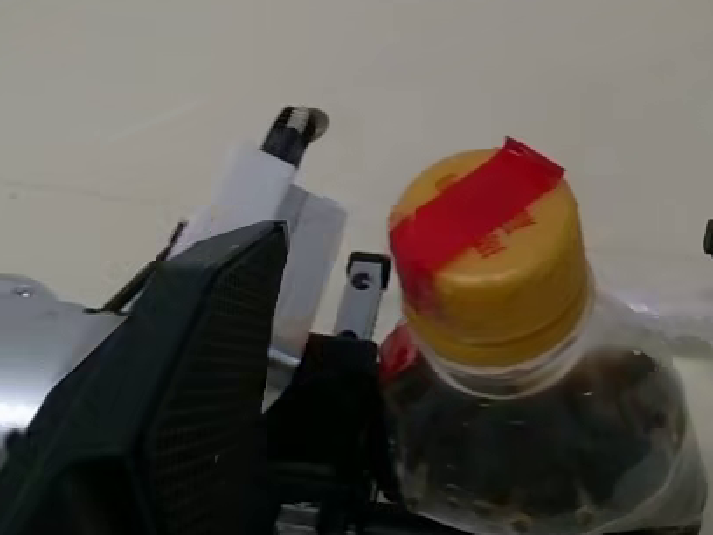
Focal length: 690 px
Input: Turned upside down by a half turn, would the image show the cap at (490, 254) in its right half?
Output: no
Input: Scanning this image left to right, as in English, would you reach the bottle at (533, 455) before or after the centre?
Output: after
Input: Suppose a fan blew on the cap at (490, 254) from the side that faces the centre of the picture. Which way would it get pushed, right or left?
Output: right
